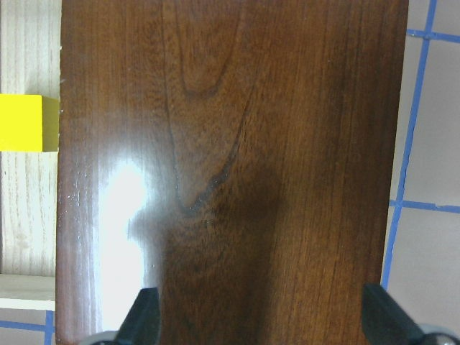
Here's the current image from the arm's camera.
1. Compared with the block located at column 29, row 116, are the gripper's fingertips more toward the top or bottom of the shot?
Bottom.
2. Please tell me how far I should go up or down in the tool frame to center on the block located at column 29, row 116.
Up by 3.6 inches.
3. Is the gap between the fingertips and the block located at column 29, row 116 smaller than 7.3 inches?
No.
